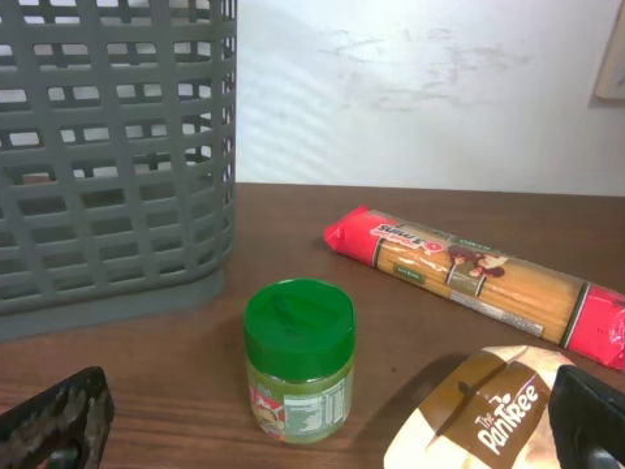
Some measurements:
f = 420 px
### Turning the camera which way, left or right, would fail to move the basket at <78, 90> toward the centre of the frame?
right

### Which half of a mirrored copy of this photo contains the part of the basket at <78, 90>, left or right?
right

